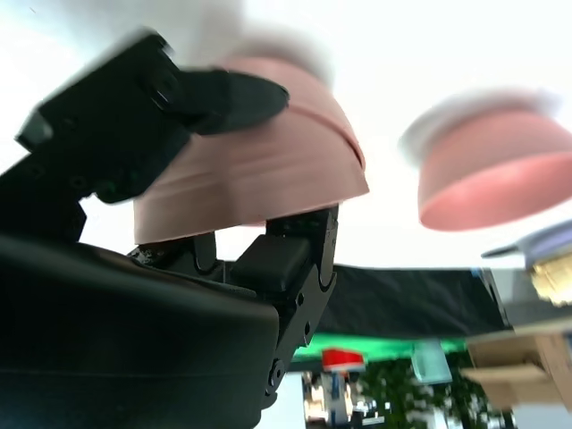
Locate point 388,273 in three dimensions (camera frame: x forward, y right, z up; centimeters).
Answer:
(86.6, 24.6, -14.1)

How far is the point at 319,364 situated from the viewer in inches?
45.23

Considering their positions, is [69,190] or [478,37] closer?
[69,190]

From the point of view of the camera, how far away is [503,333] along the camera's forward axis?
867mm

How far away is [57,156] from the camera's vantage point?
6.9cm

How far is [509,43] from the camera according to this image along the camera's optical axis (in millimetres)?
195

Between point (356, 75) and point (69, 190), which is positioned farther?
point (356, 75)

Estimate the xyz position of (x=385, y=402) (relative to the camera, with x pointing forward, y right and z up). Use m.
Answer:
(3.423, 0.953, -1.821)

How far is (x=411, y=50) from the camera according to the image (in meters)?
0.194

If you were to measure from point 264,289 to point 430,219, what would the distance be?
0.205m

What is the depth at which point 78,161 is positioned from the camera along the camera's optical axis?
7.2cm

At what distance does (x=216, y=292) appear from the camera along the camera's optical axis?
80mm

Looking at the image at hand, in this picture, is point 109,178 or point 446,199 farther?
point 446,199

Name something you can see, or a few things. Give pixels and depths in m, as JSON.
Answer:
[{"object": "stacked bowls", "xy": [260, 171], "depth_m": 0.118}, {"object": "side bowl", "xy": [500, 179], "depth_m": 0.289}]

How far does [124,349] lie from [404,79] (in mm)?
211

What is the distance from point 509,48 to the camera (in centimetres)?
19.9

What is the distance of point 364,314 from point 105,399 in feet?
2.636
